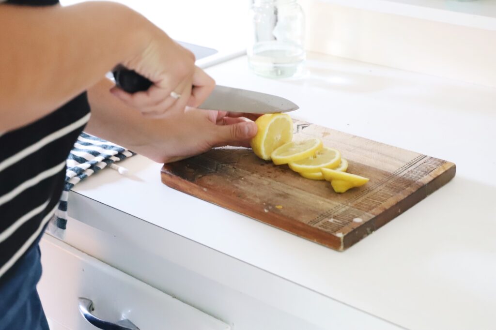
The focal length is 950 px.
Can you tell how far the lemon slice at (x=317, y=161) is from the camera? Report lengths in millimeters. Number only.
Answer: 1152
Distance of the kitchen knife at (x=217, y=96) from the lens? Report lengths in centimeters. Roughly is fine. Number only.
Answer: 121
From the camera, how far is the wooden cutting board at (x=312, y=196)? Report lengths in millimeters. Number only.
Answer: 1107
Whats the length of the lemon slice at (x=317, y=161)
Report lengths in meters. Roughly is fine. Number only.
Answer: 0.06
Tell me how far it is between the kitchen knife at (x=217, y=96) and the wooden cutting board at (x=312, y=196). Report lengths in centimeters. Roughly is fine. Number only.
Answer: 20
